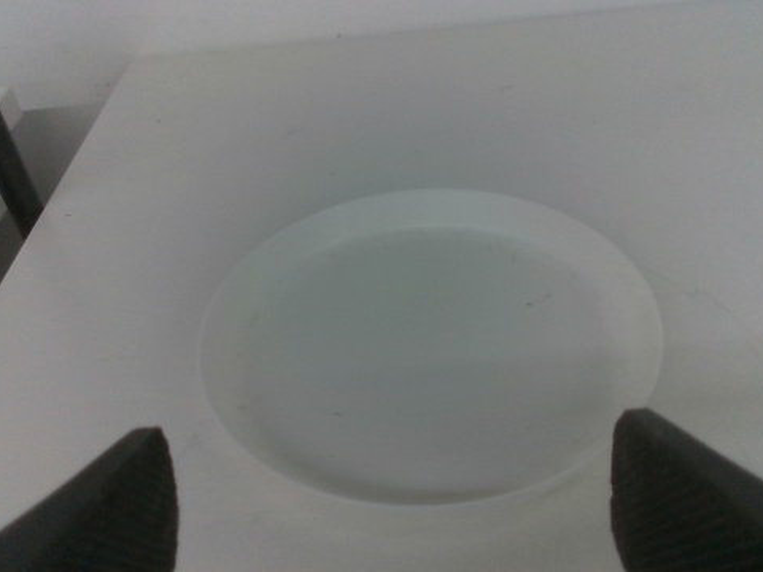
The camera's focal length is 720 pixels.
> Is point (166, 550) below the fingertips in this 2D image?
yes
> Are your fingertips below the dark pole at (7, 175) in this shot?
yes
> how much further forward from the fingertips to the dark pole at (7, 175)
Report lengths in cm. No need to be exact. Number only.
30
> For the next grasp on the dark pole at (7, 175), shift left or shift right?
left
